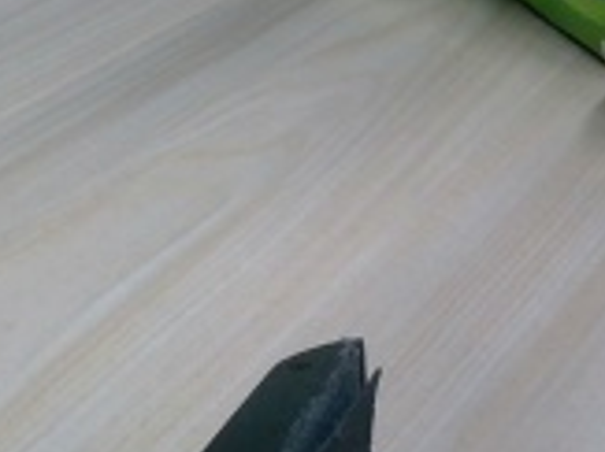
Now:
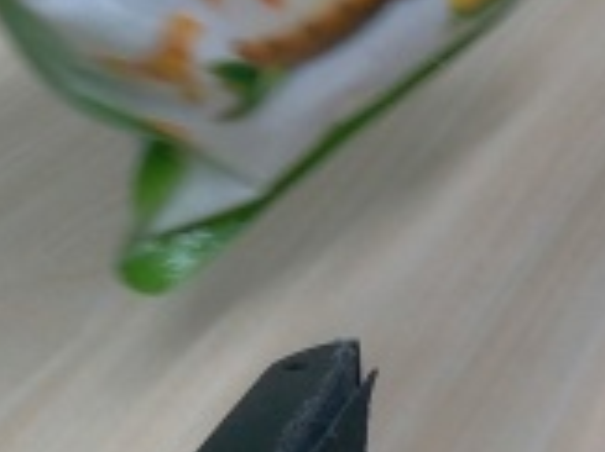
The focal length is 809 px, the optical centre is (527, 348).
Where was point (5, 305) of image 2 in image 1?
[156, 176]
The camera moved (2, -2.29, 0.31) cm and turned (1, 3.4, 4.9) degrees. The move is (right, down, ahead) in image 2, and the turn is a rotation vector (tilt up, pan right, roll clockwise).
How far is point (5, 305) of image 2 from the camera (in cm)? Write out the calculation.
In image 1: (156, 176)
Lens distortion: small
With the camera's turn undone = (156, 176) rotated by (-1, -3.4, -4.9) degrees = (84, 221)
Shift in y = 221 − 305 = -84 px
Pixels from centre = 221 − 348 = -127 px
Depth = (focal length × move down − pixels from centre × move ahead) / shift = (809 × (-2.29) − (-127) × 0.31) / (-84) = (-1852.61 − (-39.37)) / (-84) = -1813.24 / (-84) = 21.6 cm
